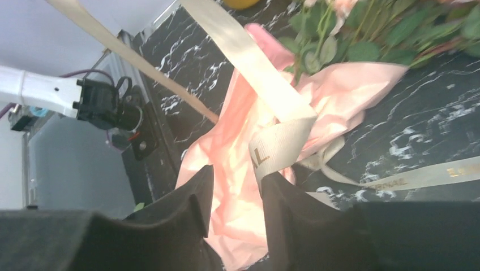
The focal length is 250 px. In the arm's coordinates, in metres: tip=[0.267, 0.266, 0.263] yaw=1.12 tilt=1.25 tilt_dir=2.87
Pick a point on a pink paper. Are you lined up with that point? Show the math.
Pink paper: at (348, 87)
Going straight down, the gripper lands at: (318, 199)
Error right in the image ~ 0.067 m
Error up in the image ~ 0.129 m
Image right, in the arm's axes = (cos(yaw), sin(yaw)) = (cos(1.12), sin(1.12)) = (0.436, 0.900)
Image up, in the arm's axes = (-sin(yaw), cos(yaw)) = (-0.900, 0.436)
Move = error right * image right + error up * image up = 0.067 * (0.436, 0.900) + 0.129 * (-0.900, 0.436) = (-0.087, 0.117) m
Target = tip + move = (0.267, 0.266) + (-0.087, 0.117) = (0.180, 0.383) m
Length of the move = sqrt((-0.087)**2 + 0.117**2) = 0.146 m
Lined up (within 0.02 m)? 0.146 >= 0.02, so no
